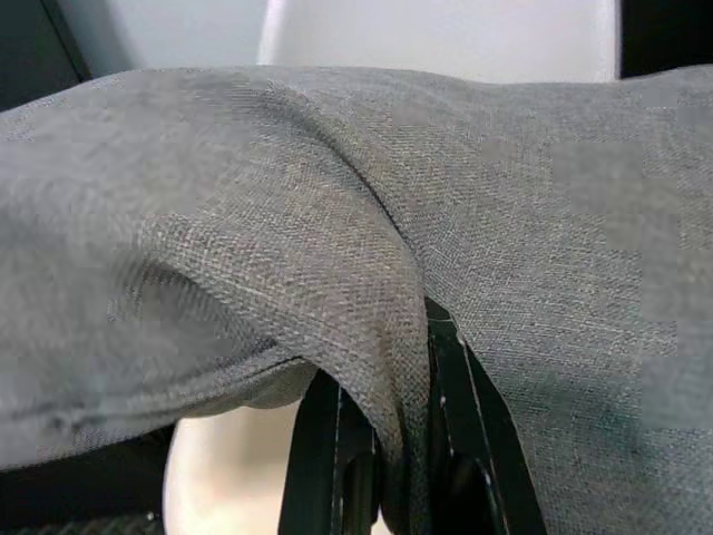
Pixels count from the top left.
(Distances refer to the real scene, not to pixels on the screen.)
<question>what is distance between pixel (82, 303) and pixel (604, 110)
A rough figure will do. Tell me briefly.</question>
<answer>The distance from pixel (82, 303) to pixel (604, 110) is 0.15 m.</answer>
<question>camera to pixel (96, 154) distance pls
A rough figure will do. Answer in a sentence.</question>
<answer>From the viewpoint of this photo, pixel (96, 154) is 0.10 m away.</answer>
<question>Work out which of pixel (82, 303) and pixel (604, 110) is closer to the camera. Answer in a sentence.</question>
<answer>Of pixel (82, 303) and pixel (604, 110), the lower depth value goes to pixel (82, 303).</answer>
